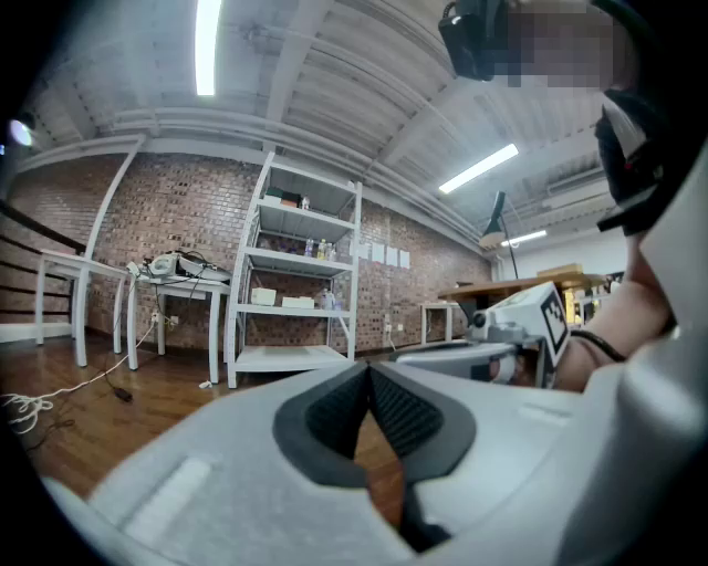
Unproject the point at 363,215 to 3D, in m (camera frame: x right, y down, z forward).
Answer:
(0.092, -0.974, 2.326)

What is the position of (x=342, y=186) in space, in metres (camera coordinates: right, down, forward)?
(-0.143, -0.932, 1.491)

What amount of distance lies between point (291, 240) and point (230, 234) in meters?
0.67

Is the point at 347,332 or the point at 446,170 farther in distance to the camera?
the point at 446,170

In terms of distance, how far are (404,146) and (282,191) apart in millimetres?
1592

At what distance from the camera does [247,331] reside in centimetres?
144.3

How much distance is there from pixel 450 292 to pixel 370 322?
4.969 ft

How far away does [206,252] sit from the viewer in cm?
135.6

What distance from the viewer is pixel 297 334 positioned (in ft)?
5.52

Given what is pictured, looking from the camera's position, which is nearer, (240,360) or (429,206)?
(240,360)

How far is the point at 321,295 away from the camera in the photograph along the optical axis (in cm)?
187.8

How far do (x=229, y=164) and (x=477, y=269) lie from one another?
555.5cm

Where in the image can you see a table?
(178,289)

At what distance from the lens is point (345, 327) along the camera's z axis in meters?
1.48

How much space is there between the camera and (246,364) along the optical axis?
96.2cm

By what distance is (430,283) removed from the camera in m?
2.86

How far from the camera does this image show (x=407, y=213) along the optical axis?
2.80m

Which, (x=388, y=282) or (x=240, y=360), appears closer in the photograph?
(x=240, y=360)
